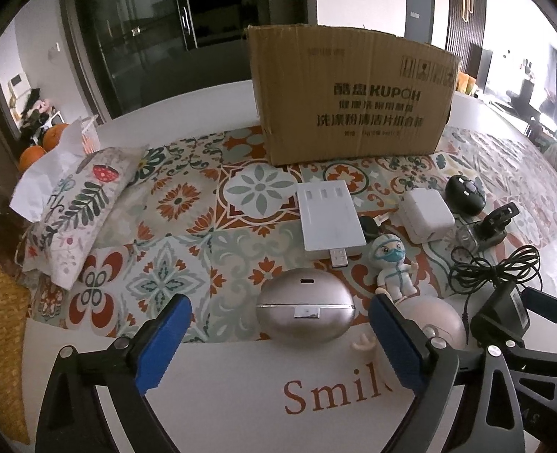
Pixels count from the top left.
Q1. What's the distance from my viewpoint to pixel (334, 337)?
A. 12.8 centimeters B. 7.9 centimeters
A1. A

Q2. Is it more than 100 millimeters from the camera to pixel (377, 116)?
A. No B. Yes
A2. B

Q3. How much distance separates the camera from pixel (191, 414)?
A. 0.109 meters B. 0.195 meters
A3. A

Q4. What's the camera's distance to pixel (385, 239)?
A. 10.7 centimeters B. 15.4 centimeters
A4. B

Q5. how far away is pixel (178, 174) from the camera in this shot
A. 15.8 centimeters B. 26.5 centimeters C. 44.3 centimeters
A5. B

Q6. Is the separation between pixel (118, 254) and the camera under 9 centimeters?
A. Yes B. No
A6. B

